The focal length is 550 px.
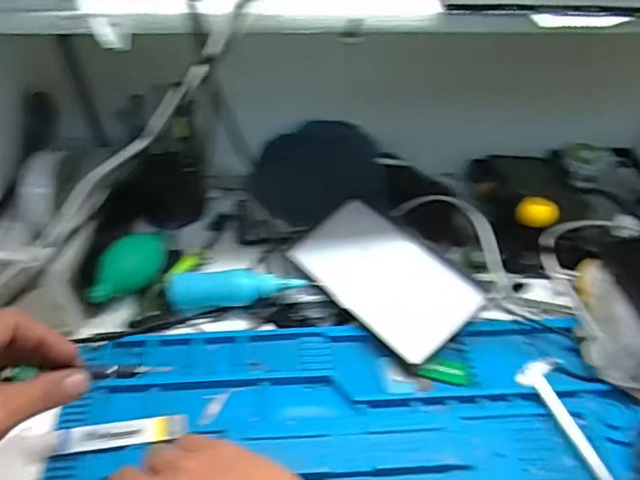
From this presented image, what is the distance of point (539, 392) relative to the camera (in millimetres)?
467

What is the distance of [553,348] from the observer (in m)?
0.50

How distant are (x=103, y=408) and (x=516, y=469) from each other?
0.33 meters

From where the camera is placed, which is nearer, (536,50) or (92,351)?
(92,351)

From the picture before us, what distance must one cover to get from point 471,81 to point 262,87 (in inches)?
11.81

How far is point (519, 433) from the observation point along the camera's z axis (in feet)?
1.48

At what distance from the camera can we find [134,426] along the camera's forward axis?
422 mm

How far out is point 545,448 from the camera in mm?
445

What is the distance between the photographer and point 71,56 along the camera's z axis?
0.51 metres

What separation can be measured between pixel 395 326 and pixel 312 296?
85 mm

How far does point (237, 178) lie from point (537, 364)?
1.345ft

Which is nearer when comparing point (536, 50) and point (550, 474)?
point (550, 474)

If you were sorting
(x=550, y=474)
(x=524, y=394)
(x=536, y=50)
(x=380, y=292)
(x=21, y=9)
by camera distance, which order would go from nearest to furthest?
(x=21, y=9)
(x=550, y=474)
(x=524, y=394)
(x=380, y=292)
(x=536, y=50)

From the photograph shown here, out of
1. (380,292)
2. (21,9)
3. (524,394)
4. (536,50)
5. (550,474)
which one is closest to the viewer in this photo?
(21,9)

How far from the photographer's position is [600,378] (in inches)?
19.09

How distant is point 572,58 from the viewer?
67.9 centimetres

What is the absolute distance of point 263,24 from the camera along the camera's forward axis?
1.233 ft

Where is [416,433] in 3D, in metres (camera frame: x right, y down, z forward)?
(0.075, 0.153, 0.439)

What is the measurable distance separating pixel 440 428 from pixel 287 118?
21.02 inches

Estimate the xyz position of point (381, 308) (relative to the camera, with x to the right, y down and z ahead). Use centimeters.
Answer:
(5.6, 6.3, 51.1)

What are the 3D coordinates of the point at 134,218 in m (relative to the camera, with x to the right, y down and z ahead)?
(-0.214, -0.025, 0.616)

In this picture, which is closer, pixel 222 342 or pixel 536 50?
pixel 222 342

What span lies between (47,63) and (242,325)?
323 mm
